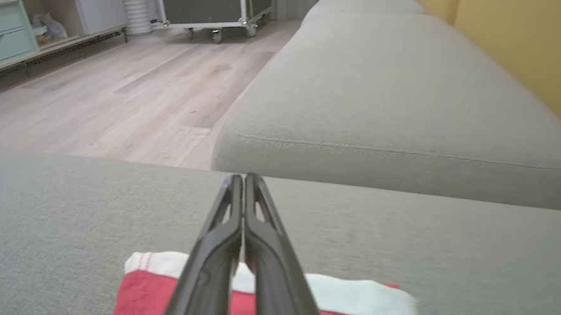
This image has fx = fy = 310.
Nearer to camera: the spot at pixel column 523, row 303, or the spot at pixel column 136, row 98? Answer: The spot at pixel column 523, row 303.
How distant is the spot at pixel column 21, row 258 from the spot at pixel column 0, row 36, in metres? Answer: About 2.12 m.
What's the range from the camera to the spot at pixel column 0, row 36, in metres? Answer: About 1.59 m.
the depth at the spot at pixel column 403, row 40, in metres? Answer: About 0.88 m.
whats closer to the camera the spot at pixel column 21, row 258 or the spot at pixel column 175, row 57 Answer: The spot at pixel column 21, row 258.
